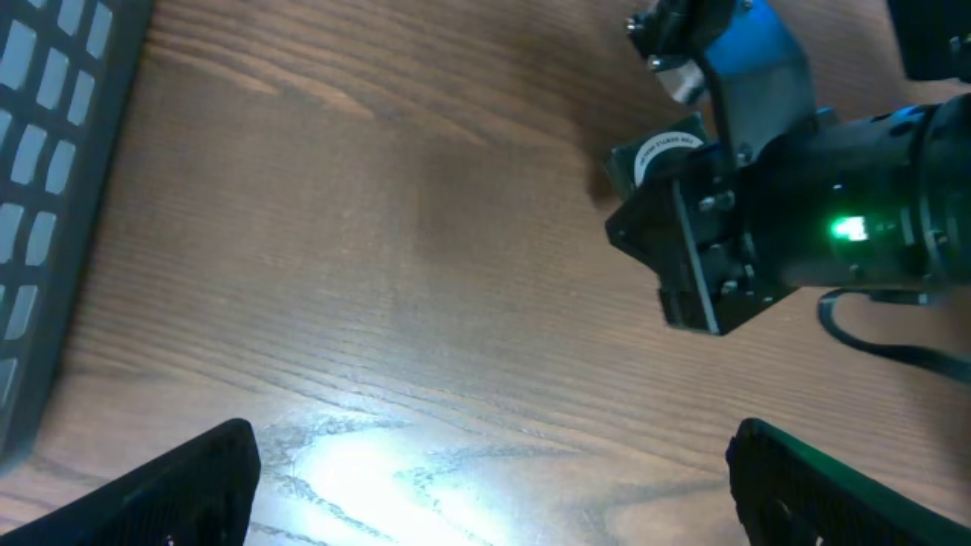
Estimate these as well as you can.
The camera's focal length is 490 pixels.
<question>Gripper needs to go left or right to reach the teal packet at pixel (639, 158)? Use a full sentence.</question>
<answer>The teal packet at pixel (639, 158) lies to the gripper's right.</answer>
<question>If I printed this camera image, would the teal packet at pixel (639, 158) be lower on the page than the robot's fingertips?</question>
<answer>No.</answer>
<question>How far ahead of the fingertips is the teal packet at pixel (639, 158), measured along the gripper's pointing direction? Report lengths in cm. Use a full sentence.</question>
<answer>Ignoring sideways offset, the teal packet at pixel (639, 158) is ahead of the fingertips along the approach axis by 23.1 centimetres.</answer>
